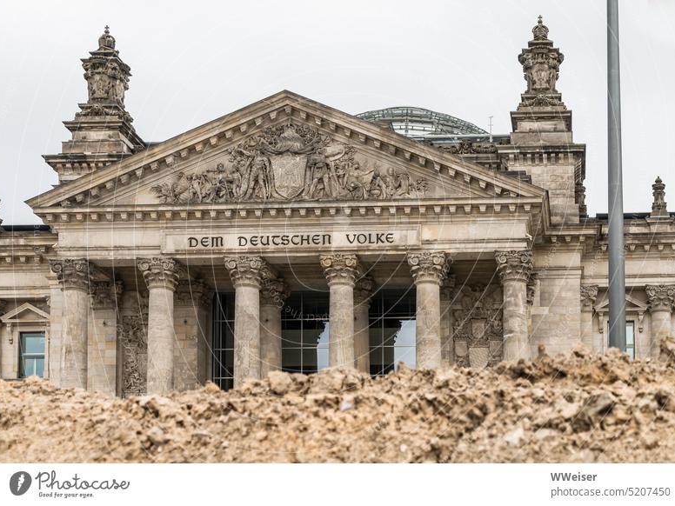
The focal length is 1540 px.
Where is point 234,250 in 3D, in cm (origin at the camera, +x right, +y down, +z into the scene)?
(-398, -8, 5948)

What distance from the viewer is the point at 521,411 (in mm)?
30119

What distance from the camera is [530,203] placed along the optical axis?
190 feet

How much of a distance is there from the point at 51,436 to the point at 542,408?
10691 mm

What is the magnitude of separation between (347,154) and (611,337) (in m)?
21.3

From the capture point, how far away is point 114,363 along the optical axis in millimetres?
63484

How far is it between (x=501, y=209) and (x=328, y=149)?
7095 millimetres

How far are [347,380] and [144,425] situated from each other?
443 centimetres

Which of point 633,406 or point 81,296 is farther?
point 81,296

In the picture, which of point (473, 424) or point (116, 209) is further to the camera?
point (116, 209)

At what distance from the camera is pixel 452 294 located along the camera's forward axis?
205 ft

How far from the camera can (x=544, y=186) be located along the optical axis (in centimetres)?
6574

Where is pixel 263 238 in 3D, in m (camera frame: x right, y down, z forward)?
(-2.88, -0.55, 59.54)

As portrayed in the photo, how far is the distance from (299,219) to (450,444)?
2992 cm

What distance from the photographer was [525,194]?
5796 cm

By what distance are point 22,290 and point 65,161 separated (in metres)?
6.23

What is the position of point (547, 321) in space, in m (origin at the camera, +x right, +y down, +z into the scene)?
(8.59, 2.79, 62.92)

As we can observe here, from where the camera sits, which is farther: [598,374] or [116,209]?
[116,209]

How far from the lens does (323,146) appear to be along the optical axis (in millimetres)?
59845

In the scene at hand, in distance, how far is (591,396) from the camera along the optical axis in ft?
98.9

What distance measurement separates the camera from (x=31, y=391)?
3779 centimetres
